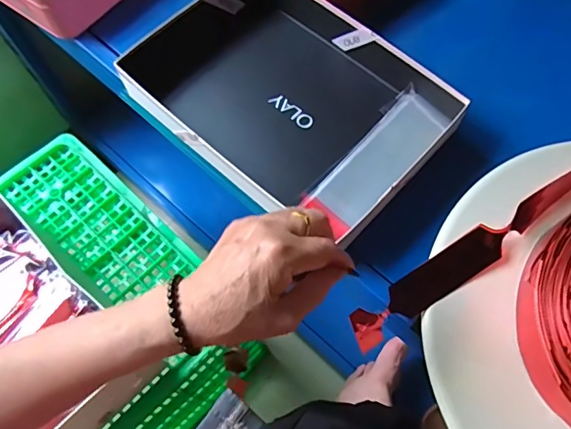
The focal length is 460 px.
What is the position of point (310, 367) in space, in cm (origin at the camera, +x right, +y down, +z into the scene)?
(6.6, 39.2, 114.4)

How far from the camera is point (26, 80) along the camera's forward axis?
1.196 meters

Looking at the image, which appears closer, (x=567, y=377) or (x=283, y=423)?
(x=567, y=377)

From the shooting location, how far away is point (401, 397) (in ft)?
2.521

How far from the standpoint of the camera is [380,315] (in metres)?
0.410

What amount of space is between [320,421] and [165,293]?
0.340m

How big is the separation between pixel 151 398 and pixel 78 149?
17.46 inches

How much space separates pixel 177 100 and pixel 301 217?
1.004 feet

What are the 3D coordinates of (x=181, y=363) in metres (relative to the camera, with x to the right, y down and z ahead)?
(-0.148, 0.213, 0.647)

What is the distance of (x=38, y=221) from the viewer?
30.14 inches

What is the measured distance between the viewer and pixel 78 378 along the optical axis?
10.84 inches

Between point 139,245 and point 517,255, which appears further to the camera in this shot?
point 139,245

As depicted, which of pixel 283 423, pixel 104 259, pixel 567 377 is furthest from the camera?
pixel 104 259

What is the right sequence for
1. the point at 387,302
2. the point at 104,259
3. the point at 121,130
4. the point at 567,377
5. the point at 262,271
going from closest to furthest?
1. the point at 262,271
2. the point at 567,377
3. the point at 387,302
4. the point at 104,259
5. the point at 121,130

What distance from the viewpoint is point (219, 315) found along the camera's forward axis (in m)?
0.280

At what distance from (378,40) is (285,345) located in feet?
2.777

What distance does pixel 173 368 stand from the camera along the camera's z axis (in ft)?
2.124

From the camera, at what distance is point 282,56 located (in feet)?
1.900

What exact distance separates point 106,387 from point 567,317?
0.499m

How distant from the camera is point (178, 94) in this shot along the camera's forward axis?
552 mm

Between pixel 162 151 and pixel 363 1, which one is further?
pixel 162 151

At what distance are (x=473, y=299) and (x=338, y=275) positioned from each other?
0.586 feet

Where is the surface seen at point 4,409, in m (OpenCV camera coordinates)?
(-0.163, 0.114, 0.268)
